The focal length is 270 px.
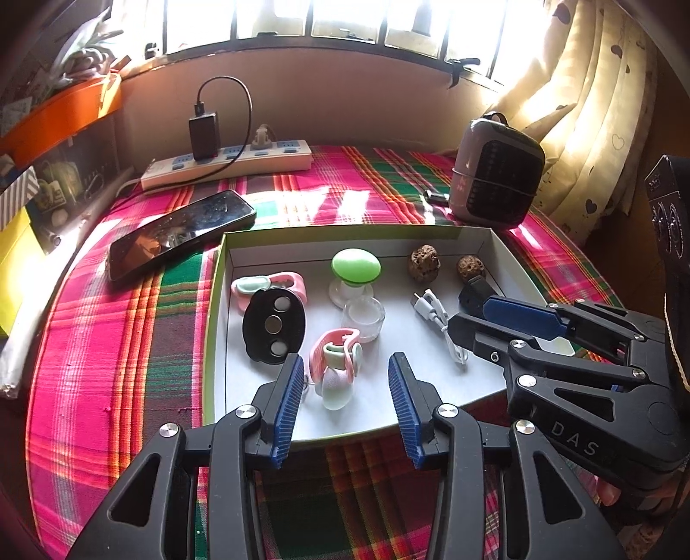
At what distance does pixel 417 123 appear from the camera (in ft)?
1.521

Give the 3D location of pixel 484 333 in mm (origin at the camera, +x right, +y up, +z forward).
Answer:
(71, -21, 121)

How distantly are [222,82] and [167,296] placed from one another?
42.1 centimetres

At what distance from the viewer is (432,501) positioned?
0.354ft

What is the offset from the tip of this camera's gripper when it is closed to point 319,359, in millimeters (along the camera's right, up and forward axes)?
(-12, 1, 1)

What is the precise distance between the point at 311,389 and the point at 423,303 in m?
0.100

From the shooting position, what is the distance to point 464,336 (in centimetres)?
13.3

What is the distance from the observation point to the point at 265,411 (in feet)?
0.262

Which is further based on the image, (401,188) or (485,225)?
(401,188)

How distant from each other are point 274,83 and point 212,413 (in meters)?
0.510

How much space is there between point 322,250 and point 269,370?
0.103 metres

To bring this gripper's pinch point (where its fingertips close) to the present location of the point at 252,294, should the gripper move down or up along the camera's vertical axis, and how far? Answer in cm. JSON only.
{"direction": "up", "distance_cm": 3.4}

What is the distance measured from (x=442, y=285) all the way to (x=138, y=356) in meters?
0.246

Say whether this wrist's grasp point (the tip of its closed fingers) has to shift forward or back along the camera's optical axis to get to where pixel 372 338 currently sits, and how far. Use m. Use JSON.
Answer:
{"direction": "forward", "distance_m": 0.042}

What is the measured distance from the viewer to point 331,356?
128 mm

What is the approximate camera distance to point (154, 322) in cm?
16.1

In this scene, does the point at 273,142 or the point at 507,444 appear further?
the point at 273,142

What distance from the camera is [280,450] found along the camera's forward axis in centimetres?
7.1

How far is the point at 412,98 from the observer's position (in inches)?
16.55

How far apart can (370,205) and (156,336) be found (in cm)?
25.2

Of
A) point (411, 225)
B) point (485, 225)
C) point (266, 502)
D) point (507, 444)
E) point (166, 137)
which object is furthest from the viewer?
point (166, 137)

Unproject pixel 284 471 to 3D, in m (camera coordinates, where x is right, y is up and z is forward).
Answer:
(-0.032, -0.094, 0.115)

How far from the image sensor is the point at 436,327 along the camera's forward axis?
0.614 ft

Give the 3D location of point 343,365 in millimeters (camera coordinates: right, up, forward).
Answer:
(0, -35, 127)

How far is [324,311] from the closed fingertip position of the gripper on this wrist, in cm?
6.1

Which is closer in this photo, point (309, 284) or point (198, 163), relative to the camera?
point (309, 284)

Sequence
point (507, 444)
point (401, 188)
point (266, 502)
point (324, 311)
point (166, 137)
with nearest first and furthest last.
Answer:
1. point (507, 444)
2. point (266, 502)
3. point (324, 311)
4. point (401, 188)
5. point (166, 137)
